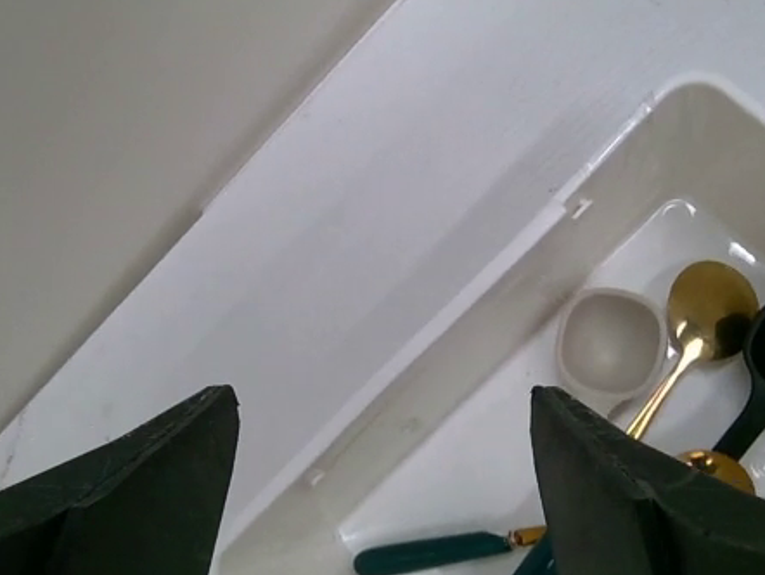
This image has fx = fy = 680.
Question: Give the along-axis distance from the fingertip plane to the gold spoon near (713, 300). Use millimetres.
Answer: 105

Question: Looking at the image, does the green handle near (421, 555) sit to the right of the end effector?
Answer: Yep

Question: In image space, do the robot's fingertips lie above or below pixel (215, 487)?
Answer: Above

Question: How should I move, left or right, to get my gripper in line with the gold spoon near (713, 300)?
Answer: right

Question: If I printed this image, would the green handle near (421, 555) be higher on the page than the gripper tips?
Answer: Nope

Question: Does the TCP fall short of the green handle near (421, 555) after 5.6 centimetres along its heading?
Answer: Nope

